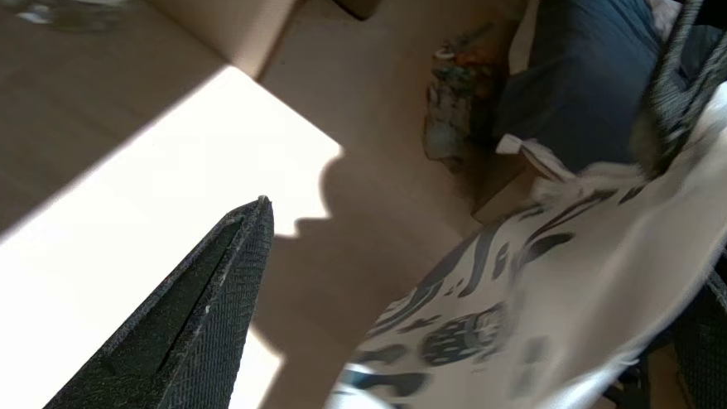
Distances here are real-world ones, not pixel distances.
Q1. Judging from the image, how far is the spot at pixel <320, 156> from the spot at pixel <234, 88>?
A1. Around 6.1 cm, point to point.

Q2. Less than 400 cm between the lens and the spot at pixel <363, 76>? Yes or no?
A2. yes

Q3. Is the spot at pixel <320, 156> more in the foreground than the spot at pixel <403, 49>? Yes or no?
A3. yes

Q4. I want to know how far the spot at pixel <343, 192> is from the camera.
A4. Roughly 31.1 cm.

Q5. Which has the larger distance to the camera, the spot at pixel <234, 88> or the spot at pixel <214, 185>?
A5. The spot at pixel <234, 88> is deeper.

